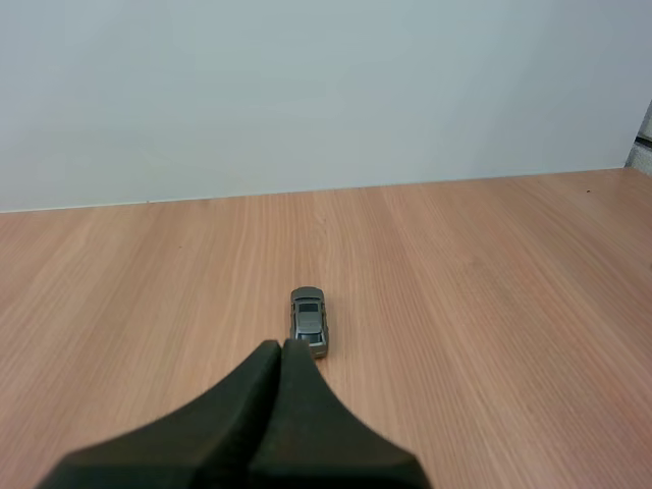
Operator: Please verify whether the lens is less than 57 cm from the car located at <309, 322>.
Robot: yep
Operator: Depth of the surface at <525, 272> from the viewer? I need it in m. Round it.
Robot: around 0.34 m
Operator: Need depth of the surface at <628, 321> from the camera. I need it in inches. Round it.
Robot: around 12 in
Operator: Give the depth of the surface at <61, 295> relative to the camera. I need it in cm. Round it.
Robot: around 34 cm
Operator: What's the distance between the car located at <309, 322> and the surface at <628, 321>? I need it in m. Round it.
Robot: around 0.24 m
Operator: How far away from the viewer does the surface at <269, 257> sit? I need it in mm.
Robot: around 376 mm
